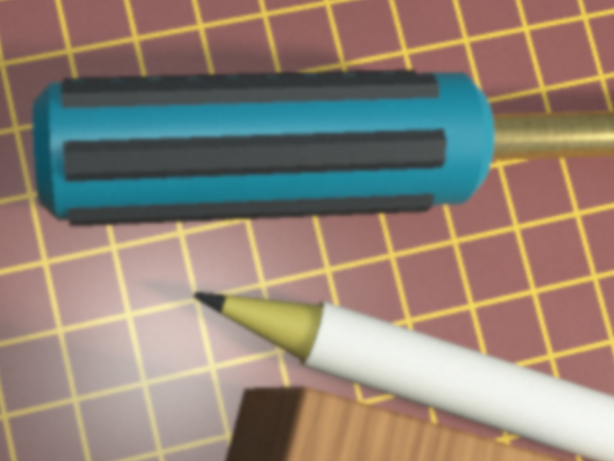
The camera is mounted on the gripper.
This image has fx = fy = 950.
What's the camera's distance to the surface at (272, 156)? Estimated at 15.4 cm.
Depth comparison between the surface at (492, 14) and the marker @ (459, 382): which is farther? I'd go with the surface at (492, 14).
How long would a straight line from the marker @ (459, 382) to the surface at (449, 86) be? 5.1 cm or so.
